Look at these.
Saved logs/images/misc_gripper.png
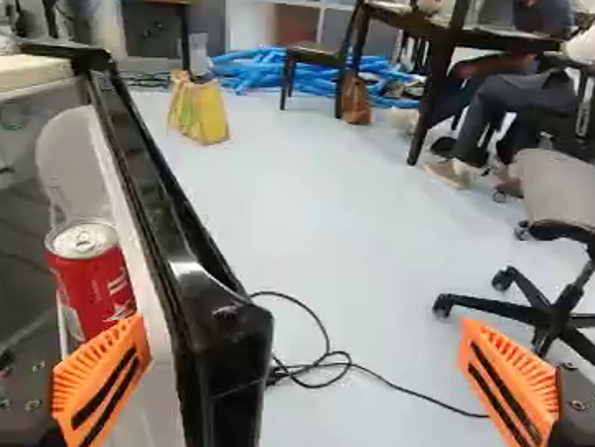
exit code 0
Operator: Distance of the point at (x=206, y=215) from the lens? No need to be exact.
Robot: 1.7 meters.
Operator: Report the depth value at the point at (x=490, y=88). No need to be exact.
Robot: 2.0 meters.
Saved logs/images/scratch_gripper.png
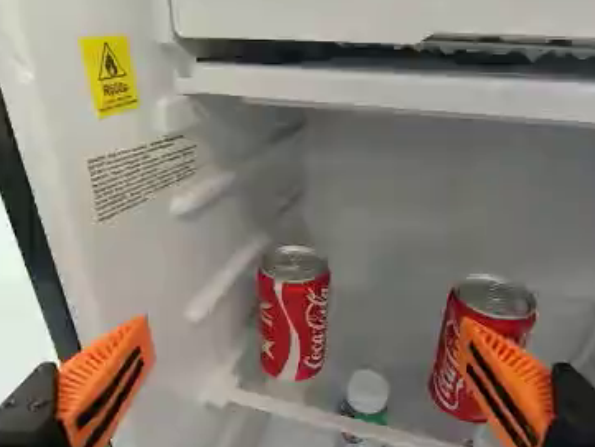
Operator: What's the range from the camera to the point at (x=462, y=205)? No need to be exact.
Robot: 0.5 meters.
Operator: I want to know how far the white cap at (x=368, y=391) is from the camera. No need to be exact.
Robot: 0.4 meters.
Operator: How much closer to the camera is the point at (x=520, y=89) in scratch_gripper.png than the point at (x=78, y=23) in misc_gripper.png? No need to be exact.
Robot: 2.9 meters.
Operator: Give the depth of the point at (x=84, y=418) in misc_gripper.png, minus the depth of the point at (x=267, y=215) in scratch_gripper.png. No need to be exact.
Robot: -0.3 meters.
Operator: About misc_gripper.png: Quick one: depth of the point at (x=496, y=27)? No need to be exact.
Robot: 2.3 meters.
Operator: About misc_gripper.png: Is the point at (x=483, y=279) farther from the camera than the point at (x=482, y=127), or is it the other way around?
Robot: The point at (x=482, y=127).
